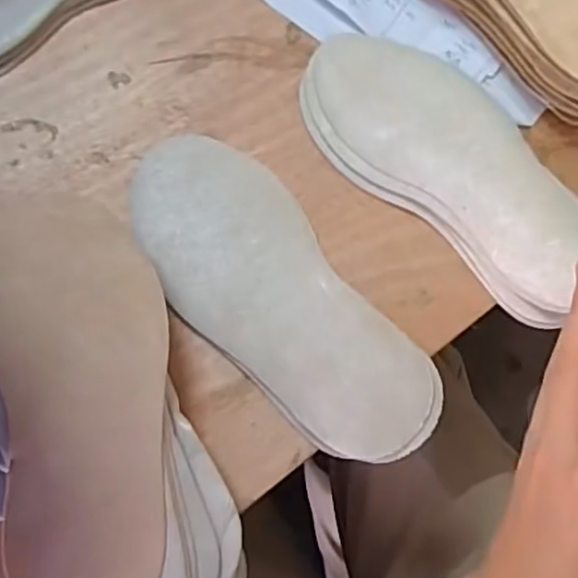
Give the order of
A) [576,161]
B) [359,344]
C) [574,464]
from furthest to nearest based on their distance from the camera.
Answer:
[576,161]
[359,344]
[574,464]

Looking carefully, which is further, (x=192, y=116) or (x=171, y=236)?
(x=192, y=116)

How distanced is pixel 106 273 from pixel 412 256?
0.616 ft

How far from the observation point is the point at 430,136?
434 mm

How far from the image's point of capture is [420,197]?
43.5 cm

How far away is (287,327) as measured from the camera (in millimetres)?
394

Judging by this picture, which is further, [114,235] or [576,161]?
[576,161]

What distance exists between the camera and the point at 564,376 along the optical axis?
298 millimetres

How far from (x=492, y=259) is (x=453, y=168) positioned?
0.202 feet

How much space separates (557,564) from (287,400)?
6.63 inches

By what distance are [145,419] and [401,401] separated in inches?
5.73

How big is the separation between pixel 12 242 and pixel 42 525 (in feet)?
0.51

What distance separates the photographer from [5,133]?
451 mm

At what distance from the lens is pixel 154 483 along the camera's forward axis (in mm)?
341

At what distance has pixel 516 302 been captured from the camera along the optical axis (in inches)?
16.22

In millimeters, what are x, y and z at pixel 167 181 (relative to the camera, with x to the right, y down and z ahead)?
(-78, -67, 436)

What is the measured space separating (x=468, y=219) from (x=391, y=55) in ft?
0.43

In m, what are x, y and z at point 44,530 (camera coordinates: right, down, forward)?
(-0.123, 0.123, 0.331)

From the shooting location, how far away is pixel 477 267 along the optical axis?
1.391 ft

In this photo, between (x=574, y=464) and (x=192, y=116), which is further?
(x=192, y=116)

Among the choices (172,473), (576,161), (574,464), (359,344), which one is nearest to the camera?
(574,464)

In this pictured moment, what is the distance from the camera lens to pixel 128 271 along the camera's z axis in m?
0.38

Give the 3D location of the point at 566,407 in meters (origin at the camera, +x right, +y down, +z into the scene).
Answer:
(0.119, 0.052, 0.292)
